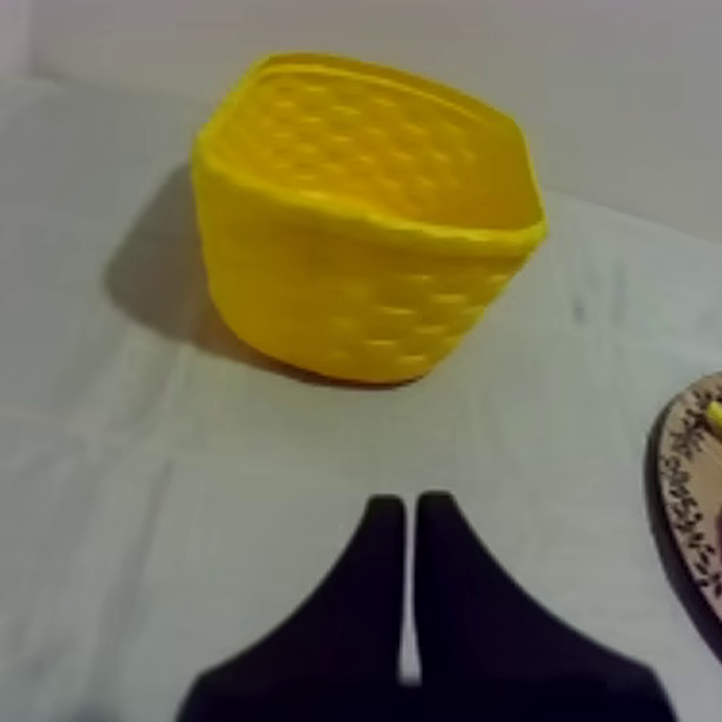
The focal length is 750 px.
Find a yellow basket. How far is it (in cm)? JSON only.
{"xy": [385, 271], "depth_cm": 35.6}
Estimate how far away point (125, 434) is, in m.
0.352
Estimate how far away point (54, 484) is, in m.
0.317
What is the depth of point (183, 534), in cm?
31.8
